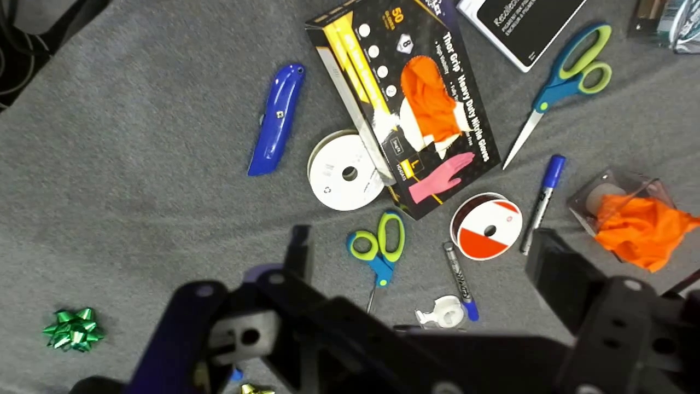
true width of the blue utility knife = 1.3 inches.
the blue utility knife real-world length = 5.2 inches.
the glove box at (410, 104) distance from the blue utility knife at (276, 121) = 6.0 inches.
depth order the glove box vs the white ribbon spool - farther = The white ribbon spool.
